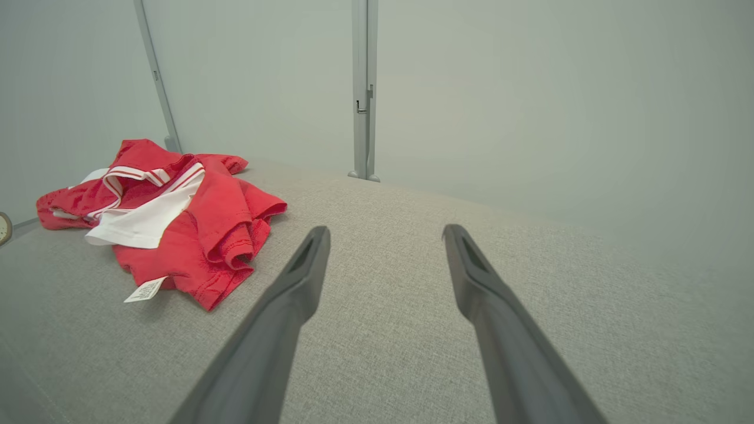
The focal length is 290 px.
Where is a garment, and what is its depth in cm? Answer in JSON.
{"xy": [181, 215], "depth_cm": 31.6}
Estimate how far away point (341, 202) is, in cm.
42.0
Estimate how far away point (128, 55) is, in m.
1.04
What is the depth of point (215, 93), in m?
1.02
